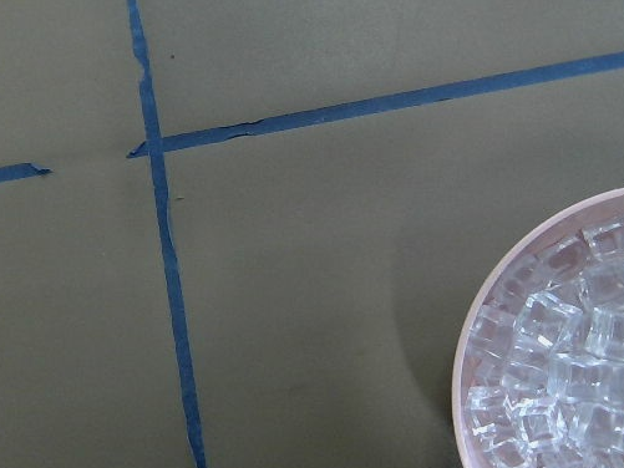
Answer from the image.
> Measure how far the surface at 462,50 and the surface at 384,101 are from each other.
0.060 metres
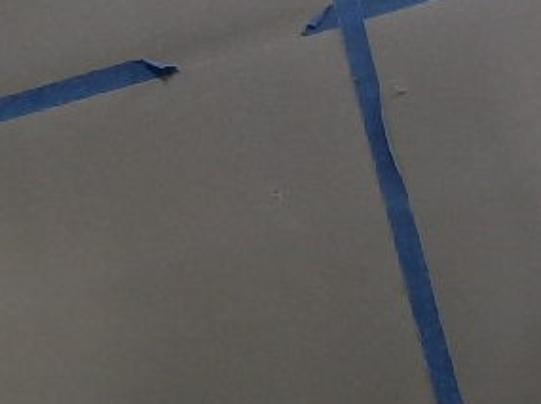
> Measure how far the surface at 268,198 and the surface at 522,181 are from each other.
0.099 metres
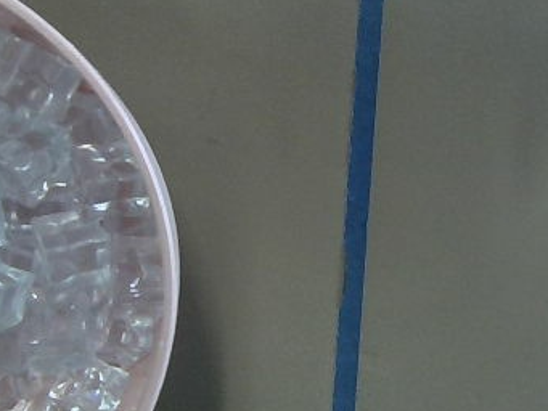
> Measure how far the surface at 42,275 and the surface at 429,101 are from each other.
0.164 metres
